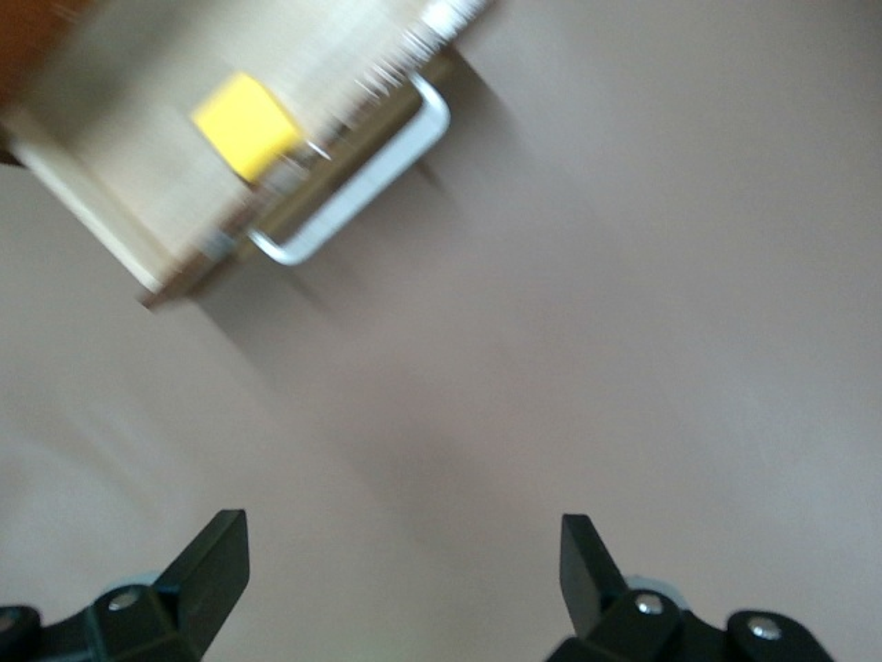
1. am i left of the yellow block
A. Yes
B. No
B
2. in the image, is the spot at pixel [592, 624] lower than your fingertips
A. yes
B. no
A
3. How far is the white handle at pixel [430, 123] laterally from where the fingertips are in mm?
3 millimetres to the right
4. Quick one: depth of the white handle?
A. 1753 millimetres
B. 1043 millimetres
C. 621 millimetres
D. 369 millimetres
D
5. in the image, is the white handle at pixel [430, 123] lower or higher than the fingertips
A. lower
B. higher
B
